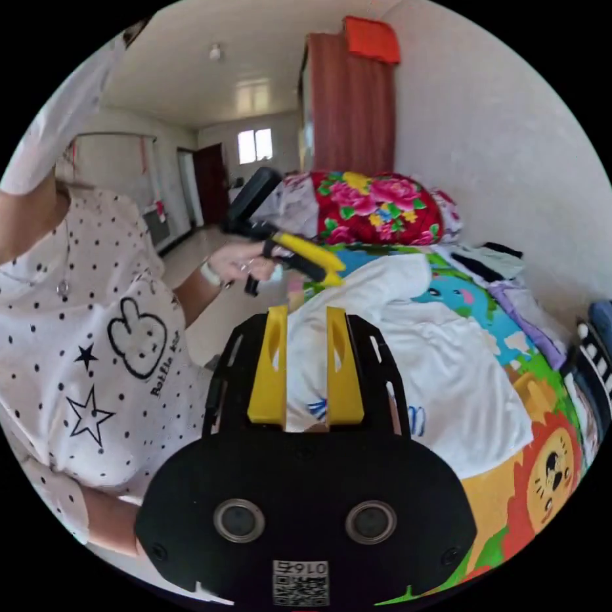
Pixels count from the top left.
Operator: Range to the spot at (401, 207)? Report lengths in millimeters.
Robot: 772 mm.
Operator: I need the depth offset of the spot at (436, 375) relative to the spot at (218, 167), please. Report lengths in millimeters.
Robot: -2852 mm.
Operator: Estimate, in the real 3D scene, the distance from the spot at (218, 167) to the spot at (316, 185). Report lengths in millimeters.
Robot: 3841 mm.
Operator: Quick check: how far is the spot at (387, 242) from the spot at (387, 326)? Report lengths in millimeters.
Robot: 553 mm.
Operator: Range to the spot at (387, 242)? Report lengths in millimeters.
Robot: 776 mm.
